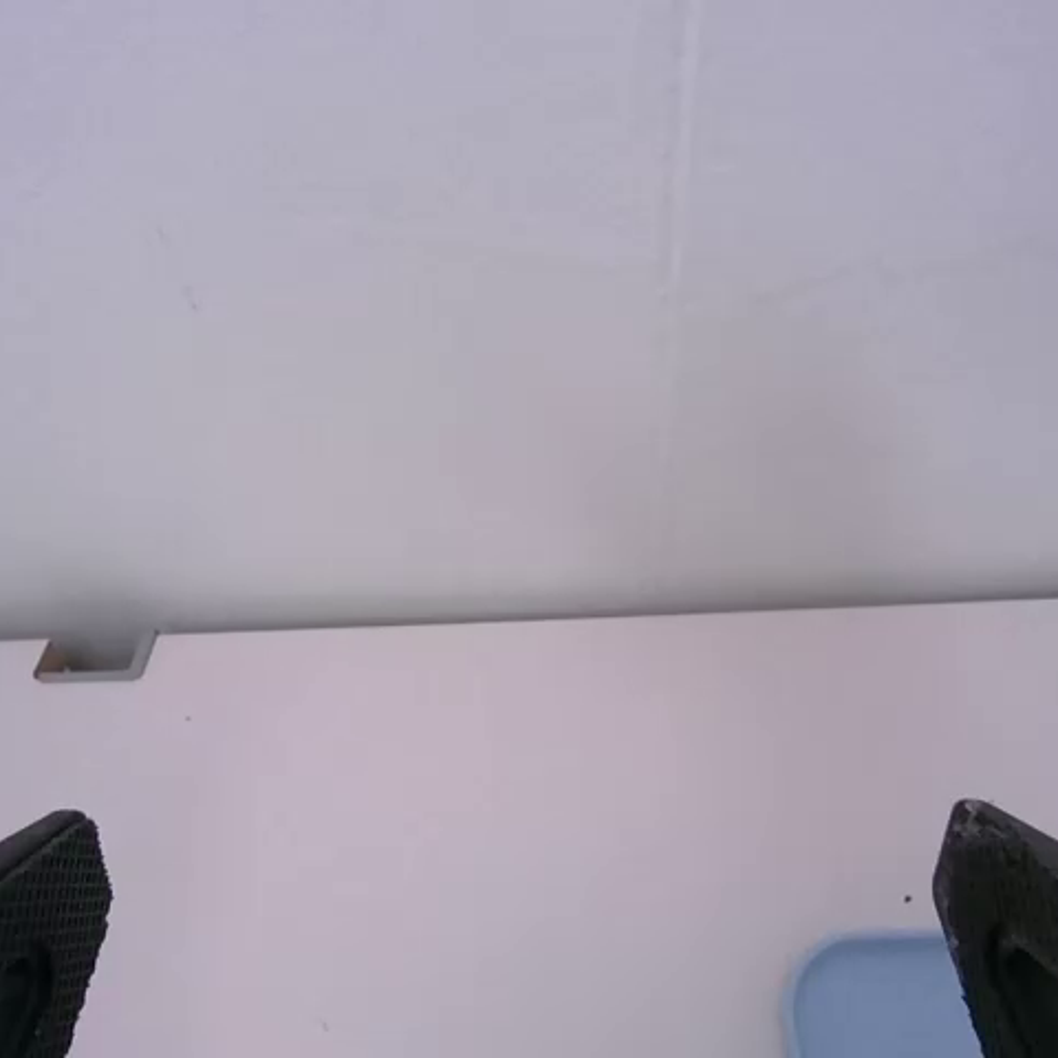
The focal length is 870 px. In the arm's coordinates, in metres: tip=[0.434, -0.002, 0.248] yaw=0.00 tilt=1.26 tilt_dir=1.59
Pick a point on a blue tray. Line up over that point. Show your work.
Blue tray: pixel (869, 997)
Where the gripper would land: below the image
Gap right in the image ~ 0.118 m
Gap up in the image ~ 0.075 m
Image right, in the arm's axes = (cos(yaw), sin(yaw)) = (cos(0.00), sin(0.00)) = (1.000, 0.000)
Image up, in the arm's axes = (-sin(yaw), cos(yaw)) = (0.000, 1.000)
Move = gap right * image right + gap up * image up = 0.118 * (1.000, 0.000) + 0.075 * (0.000, 1.000) = (0.118, 0.075) m
Goal = tip + move = (0.434, -0.002) + (0.118, 0.075) = (0.552, 0.073) m
Distance to move = sqrt(0.118**2 + 0.075**2) = 0.140 m
Lined up before the move (within 0.02 m)? 0.140 >= 0.02, so no
